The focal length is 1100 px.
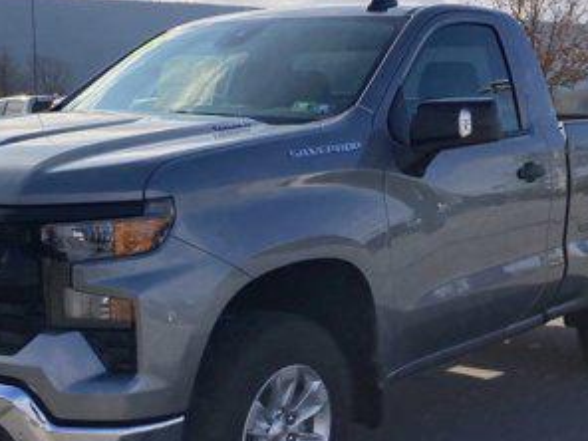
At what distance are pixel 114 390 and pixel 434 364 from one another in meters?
1.86

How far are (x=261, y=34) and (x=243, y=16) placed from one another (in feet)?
1.12

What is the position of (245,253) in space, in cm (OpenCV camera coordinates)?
(-16, 10, 350)

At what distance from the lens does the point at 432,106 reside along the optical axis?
416 centimetres

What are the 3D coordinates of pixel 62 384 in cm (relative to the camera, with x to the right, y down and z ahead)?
(-67, 48, 315)

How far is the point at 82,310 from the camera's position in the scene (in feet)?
10.5

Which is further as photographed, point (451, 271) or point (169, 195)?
point (451, 271)

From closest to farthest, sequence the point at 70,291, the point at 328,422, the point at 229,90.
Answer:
the point at 70,291
the point at 328,422
the point at 229,90

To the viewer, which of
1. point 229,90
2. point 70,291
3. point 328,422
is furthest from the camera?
point 229,90

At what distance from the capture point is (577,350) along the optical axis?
23.5 feet

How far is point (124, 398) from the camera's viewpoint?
3.18 metres

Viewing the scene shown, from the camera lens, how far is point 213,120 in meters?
4.26

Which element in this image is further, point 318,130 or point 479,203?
point 479,203

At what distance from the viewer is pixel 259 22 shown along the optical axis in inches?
204

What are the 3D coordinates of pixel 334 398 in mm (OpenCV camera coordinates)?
(148, 646, 3969)

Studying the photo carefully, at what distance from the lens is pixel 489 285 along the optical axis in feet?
16.1

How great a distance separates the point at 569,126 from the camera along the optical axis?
225 inches

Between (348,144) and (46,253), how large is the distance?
130 cm

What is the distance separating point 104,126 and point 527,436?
253 cm

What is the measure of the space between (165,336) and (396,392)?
300 centimetres

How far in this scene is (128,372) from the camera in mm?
3224

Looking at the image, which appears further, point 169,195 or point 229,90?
point 229,90

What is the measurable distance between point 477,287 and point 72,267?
2.16 metres
